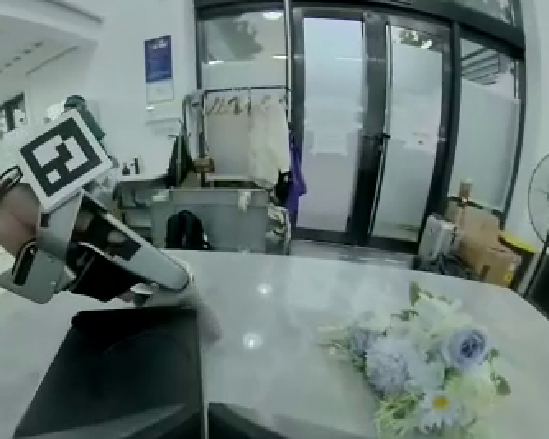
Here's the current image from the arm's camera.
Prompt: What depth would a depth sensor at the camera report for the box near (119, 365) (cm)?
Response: Approximately 15 centimeters.

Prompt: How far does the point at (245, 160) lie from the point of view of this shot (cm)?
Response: Approximately 264 centimeters.

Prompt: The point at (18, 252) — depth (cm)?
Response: Approximately 14 centimeters.

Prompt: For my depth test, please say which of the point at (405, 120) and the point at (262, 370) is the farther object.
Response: The point at (405, 120).

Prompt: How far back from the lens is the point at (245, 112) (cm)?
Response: Approximately 241 centimeters.

